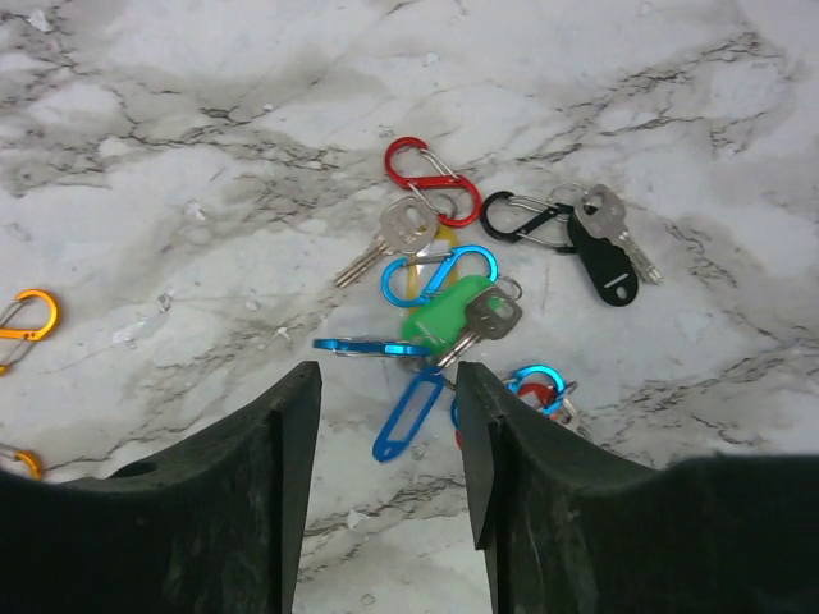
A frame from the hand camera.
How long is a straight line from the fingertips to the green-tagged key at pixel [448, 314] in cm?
7.8 cm.
